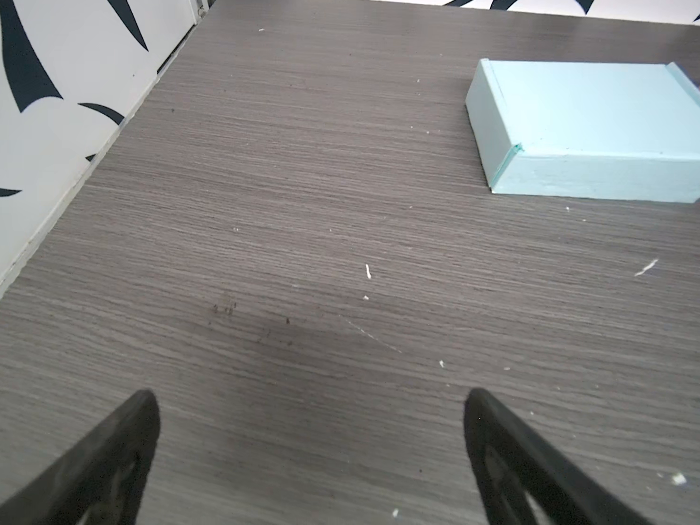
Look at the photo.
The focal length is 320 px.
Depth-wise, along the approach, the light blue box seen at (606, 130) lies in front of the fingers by 0.166 m.
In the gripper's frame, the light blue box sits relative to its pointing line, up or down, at 0.046 m up.
